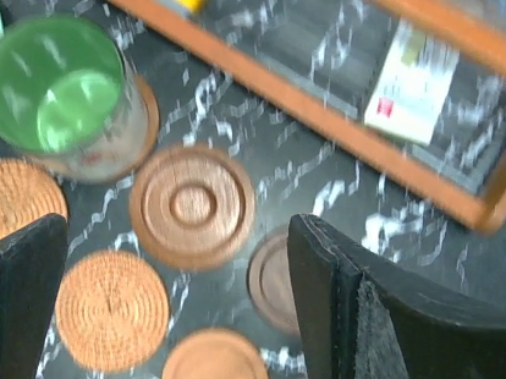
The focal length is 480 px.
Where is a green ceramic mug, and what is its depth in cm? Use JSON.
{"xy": [61, 99], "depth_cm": 41.9}
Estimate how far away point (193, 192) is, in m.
0.42
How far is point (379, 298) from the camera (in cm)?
8.0
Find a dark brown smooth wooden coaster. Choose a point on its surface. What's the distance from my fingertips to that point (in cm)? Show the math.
Where the fingertips would meet: at (176, 222), depth ≈ 14.9 cm
Dark brown smooth wooden coaster: at (192, 206), depth ≈ 41.6 cm
Forward = object depth − fingertip depth = 41.6 − 14.9 = 26.7 cm
Right of the fingertips ≈ -0.1 cm
Down from the fingertips ≈ 1.6 cm
Straight-line distance = √(forward² + right² + down²) = √(26.7² + (-0.1)² + 1.6²) = 26.7 cm
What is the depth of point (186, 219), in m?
0.41
